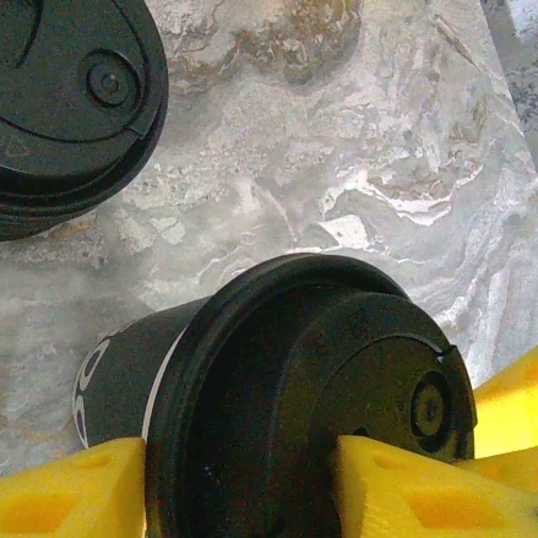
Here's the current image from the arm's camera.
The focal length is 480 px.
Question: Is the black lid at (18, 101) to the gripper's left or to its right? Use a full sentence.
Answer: With respect to the fingers, the black lid at (18, 101) is located on the left.

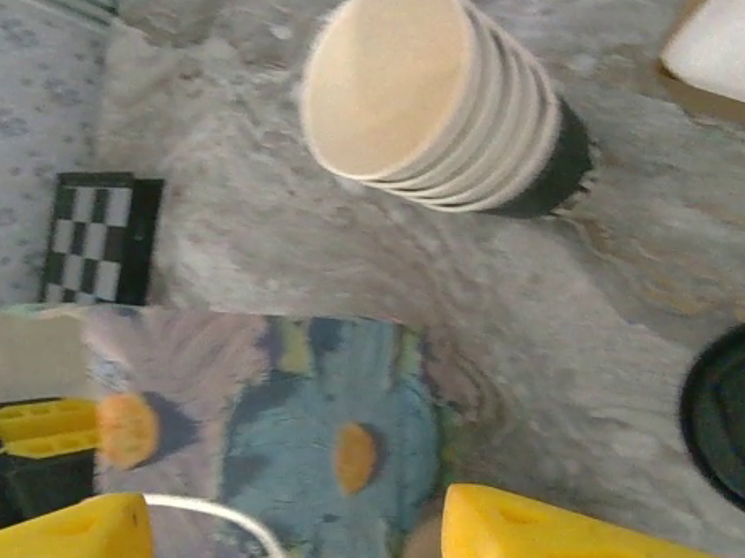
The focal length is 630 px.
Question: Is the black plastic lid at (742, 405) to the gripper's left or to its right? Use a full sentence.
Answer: With respect to the fingers, the black plastic lid at (742, 405) is located on the right.

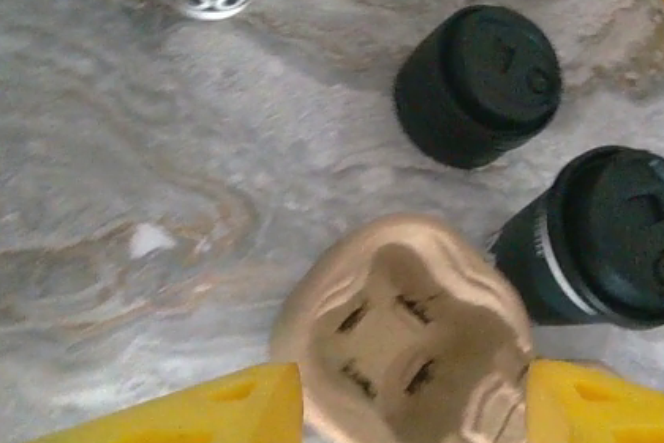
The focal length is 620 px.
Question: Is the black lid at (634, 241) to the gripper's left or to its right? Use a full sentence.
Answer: With respect to the fingers, the black lid at (634, 241) is located on the right.

